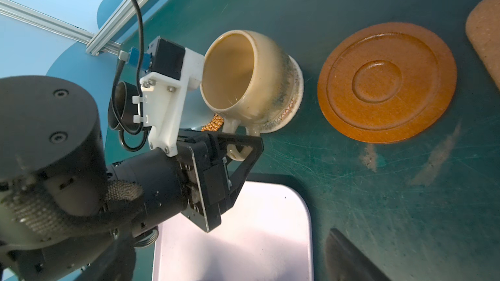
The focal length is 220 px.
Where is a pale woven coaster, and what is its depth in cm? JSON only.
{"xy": [298, 89], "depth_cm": 25.8}
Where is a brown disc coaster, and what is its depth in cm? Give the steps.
Location: (383, 82)
Endpoints: (387, 23), (387, 142)
Span in pixels = 142 - 23 = 119 px
Physical span ≈ 10.9 cm
Depth = focal length * physical span / span in pixels = 220 * 10.9 / 119 = 20.2 cm
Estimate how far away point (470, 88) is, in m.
0.17
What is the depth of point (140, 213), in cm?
15.2
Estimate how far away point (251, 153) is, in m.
0.21
